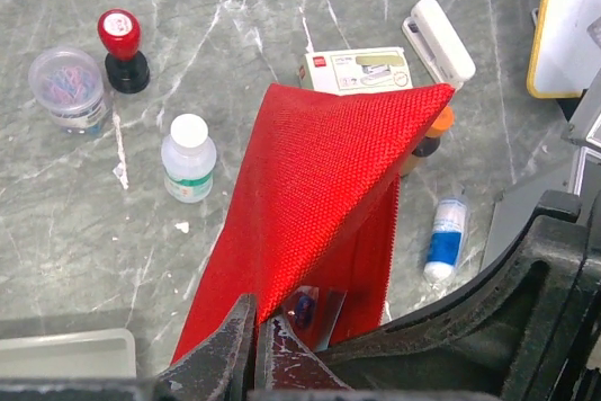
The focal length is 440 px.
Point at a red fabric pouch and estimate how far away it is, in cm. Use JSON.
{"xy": [315, 201], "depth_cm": 14.1}
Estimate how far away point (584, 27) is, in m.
0.495
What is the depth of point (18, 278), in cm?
38.4
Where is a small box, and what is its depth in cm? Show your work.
Position in the image: (365, 70)
Opposite edges: (300, 75), (407, 68)
Span in the image = √((407 − 300)² + (75 − 68)²) = 107 px
True span ≈ 11.6 cm
Depth = focal length × true span ÷ span in the image = 440 × 11.6 ÷ 107 = 47.7 cm
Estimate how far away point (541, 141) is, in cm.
53.2
